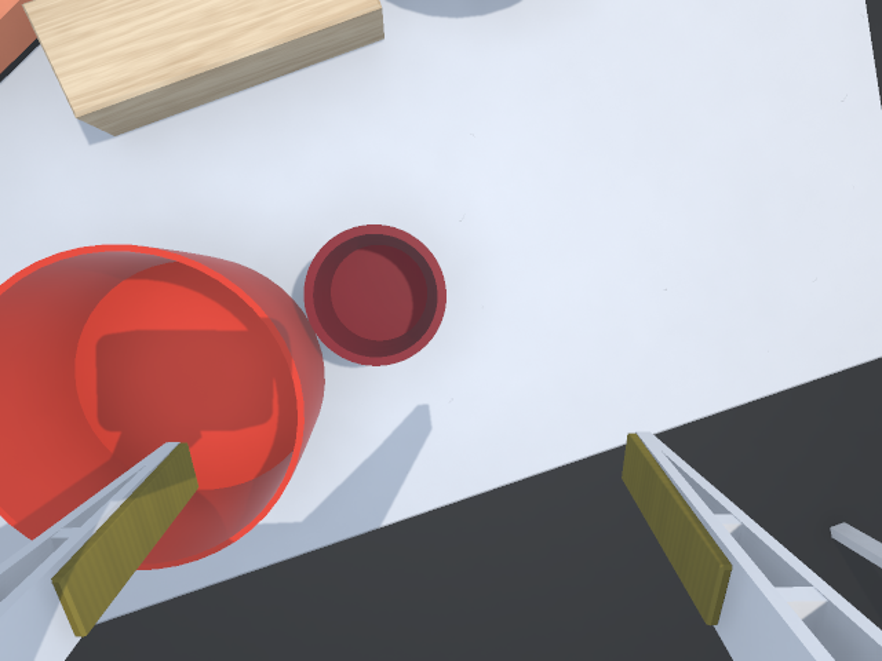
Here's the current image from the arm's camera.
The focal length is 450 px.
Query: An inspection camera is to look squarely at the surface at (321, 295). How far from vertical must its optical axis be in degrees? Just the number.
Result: 84
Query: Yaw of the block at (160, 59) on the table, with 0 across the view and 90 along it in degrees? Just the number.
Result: 21
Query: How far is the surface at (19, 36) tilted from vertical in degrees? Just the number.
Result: 0
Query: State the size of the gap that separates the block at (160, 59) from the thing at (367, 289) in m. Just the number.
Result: 0.08
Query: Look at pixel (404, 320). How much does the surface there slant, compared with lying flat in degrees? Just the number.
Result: 1
